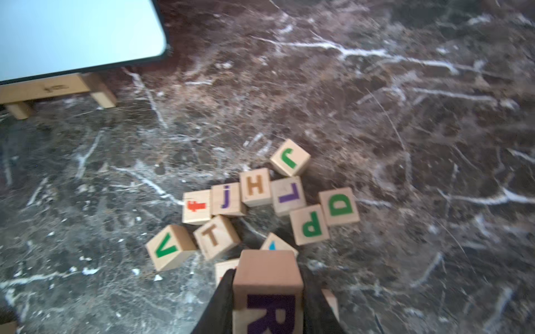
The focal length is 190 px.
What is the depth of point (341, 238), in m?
0.192
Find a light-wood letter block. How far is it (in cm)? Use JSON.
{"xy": [170, 247], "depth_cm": 18.2}
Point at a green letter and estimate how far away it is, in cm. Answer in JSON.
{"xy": [338, 197], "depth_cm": 17.6}
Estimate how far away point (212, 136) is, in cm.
25.0
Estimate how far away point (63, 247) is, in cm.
22.9
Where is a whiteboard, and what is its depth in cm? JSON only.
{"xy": [58, 36], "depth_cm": 22.1}
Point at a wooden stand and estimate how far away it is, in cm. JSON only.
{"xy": [71, 84], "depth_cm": 23.7}
